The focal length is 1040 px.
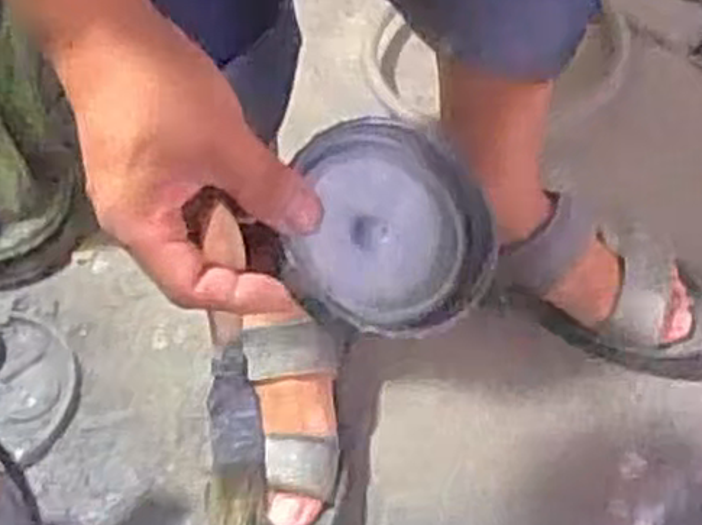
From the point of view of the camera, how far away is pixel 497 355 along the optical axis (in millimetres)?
817

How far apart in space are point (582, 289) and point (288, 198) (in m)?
0.42

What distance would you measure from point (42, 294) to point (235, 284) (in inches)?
20.16

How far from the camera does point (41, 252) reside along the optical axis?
92.0cm

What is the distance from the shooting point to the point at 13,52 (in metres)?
0.85

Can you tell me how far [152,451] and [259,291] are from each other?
1.313ft

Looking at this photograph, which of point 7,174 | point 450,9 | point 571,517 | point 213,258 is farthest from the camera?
point 7,174

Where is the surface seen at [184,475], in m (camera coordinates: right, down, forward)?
(-0.122, 0.157, 0.781)

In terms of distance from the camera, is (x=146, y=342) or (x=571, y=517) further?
(x=146, y=342)

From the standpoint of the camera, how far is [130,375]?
83.8 cm

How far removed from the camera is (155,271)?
0.42m

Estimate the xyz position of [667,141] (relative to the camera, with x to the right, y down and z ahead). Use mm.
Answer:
(304, -116, 982)

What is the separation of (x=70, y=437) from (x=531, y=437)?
0.35 meters

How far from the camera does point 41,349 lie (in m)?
0.86

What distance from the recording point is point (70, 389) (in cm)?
83.9

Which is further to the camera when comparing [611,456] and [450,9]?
[611,456]

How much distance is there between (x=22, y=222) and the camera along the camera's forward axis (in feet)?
2.86

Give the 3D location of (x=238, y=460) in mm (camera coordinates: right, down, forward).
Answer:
(-51, 89, 476)

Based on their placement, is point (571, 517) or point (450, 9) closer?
point (450, 9)

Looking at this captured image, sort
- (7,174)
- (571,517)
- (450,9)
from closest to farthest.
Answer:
(450,9)
(571,517)
(7,174)

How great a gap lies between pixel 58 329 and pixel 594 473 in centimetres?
44.6

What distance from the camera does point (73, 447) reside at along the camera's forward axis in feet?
2.67

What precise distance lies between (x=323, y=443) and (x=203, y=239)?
0.33m
